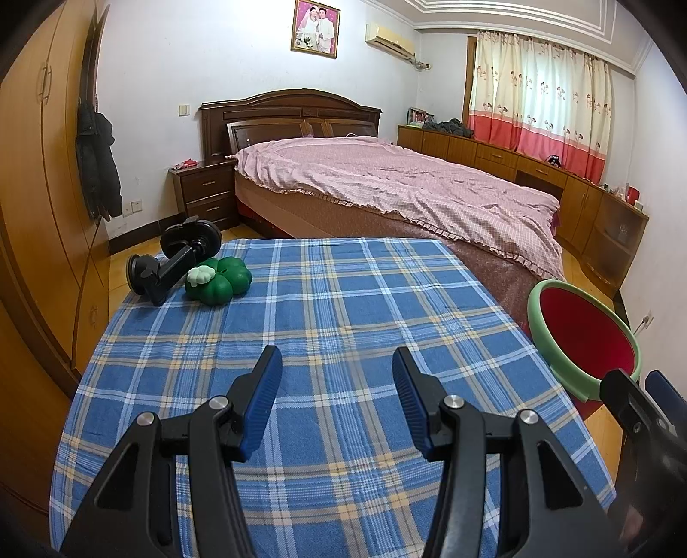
between pixel (273, 144) and pixel (445, 365) which is further from camera
(a) pixel (273, 144) (b) pixel (445, 365)
Answer: (a) pixel (273, 144)
From the camera, how far is pixel (520, 132)?
(a) 221 centimeters (b) 1522 centimeters (c) 800 centimeters (d) 421 centimeters
Answer: (a) 221 centimeters
What's the camera's distance to pixel (124, 217)?
(a) 146 centimeters (b) 69 centimeters
Answer: (a) 146 centimeters
whats closer to the camera pixel (466, 280) or pixel (521, 154)
(a) pixel (521, 154) (b) pixel (466, 280)
Answer: (b) pixel (466, 280)
Pixel (335, 184): more than 80 centimeters from the lens or not?
(a) No (b) Yes
Answer: (b) Yes
